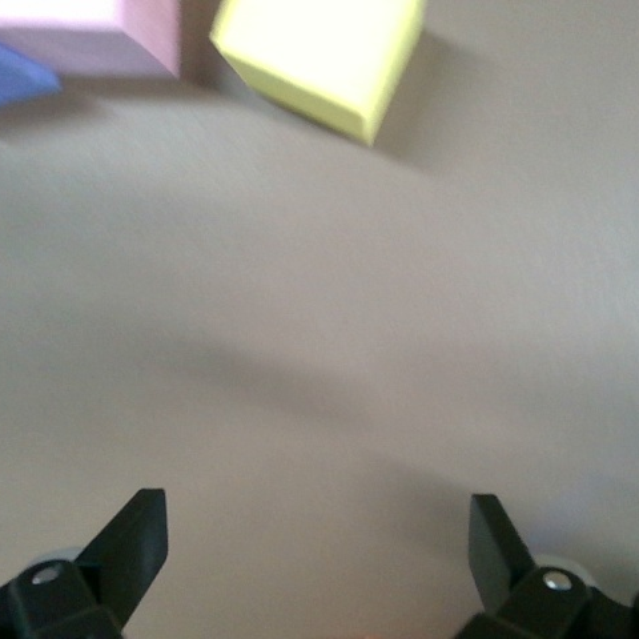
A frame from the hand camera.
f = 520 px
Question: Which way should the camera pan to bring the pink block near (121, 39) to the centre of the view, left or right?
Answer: left

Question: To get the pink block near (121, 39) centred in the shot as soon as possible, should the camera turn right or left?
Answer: left

